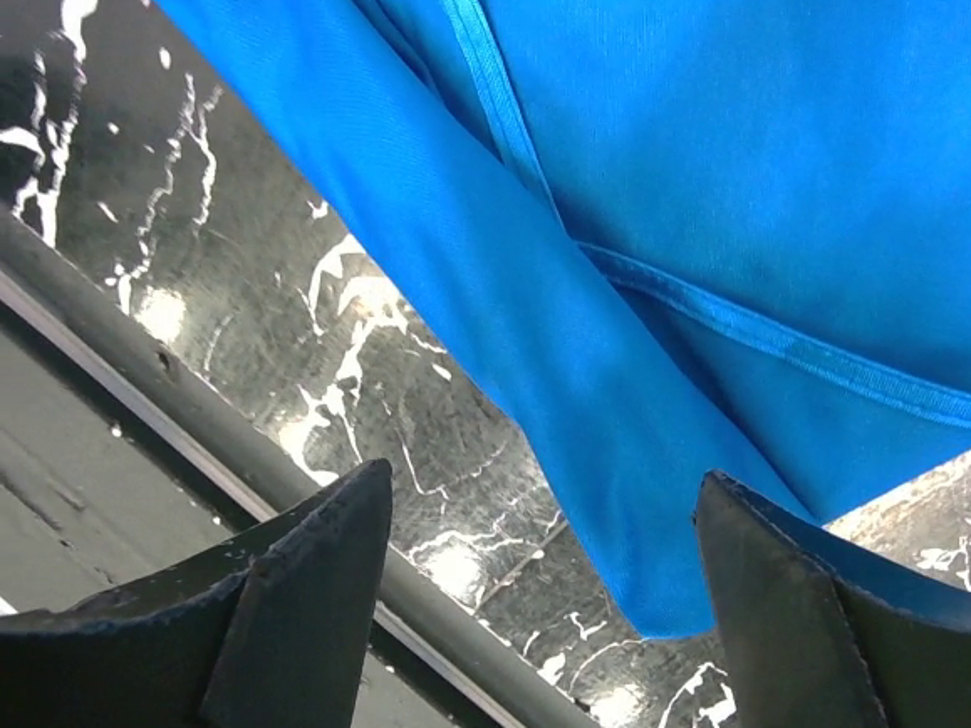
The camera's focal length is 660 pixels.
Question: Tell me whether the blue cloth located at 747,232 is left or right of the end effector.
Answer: Right

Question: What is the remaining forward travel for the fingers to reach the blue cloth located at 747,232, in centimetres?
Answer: Around 5.1 cm

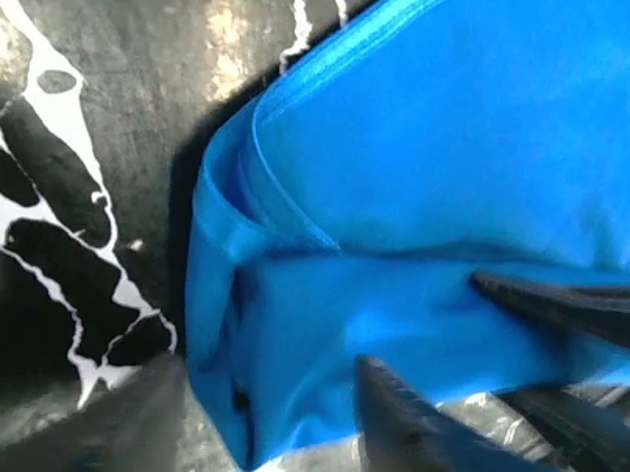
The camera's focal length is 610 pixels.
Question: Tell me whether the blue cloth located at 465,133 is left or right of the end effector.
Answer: Right

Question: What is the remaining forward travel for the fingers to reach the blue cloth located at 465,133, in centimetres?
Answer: Around 7.3 cm

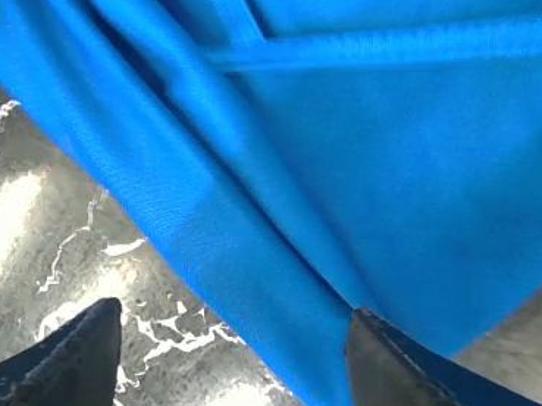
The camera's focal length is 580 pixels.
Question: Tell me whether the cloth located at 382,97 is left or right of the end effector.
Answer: Right

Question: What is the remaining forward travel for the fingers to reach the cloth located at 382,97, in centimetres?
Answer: Around 5.1 cm

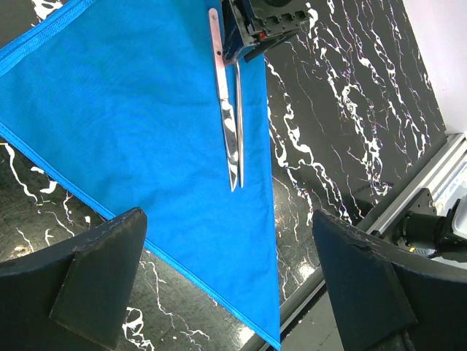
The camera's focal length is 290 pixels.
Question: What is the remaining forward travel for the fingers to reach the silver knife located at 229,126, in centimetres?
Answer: Around 21.4 cm

